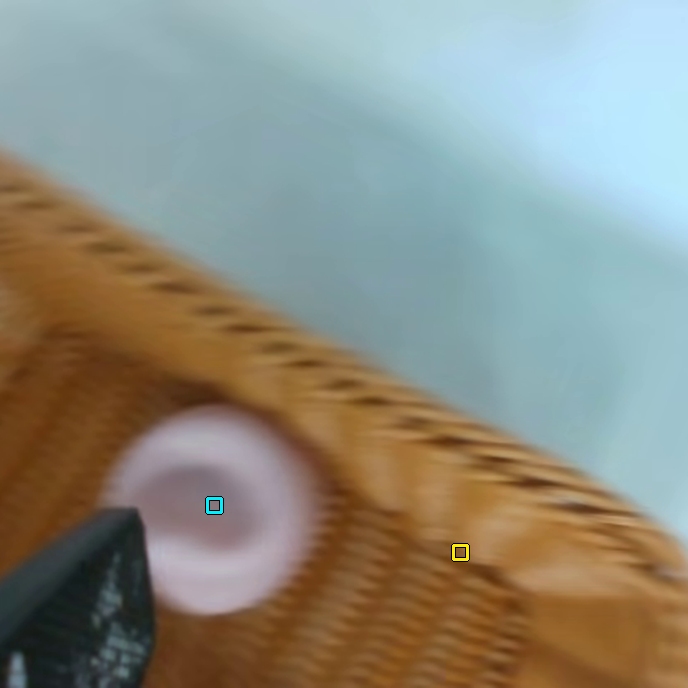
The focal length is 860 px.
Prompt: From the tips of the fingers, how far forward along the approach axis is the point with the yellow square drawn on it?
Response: 16.2 centimeters.

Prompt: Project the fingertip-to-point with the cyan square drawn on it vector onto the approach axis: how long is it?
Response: 14.6 centimeters.

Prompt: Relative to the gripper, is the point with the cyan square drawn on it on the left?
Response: Yes.

